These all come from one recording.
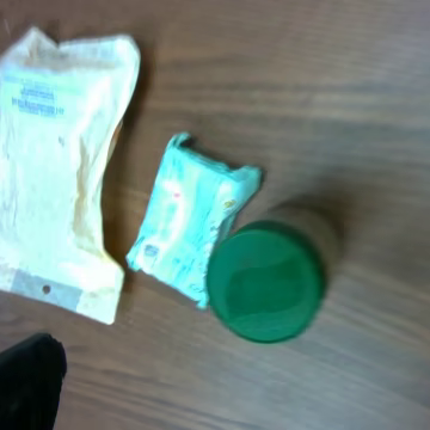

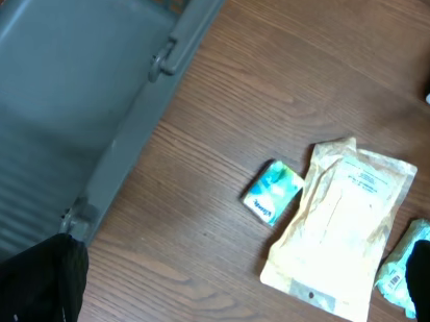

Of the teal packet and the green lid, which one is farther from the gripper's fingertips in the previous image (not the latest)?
teal packet
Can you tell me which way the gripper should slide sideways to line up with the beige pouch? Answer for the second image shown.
right
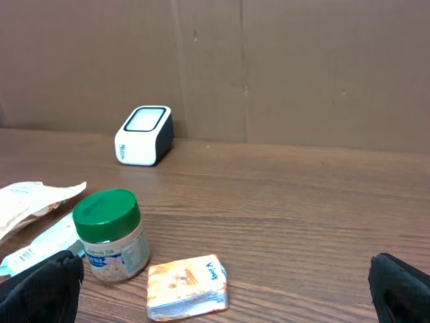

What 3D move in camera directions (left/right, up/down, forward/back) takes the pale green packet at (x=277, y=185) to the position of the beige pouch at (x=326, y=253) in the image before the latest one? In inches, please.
2.5 right, 3.4 down and 0.2 back
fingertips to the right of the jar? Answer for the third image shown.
yes
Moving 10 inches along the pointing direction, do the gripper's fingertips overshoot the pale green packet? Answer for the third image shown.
yes
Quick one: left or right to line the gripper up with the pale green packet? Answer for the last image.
left
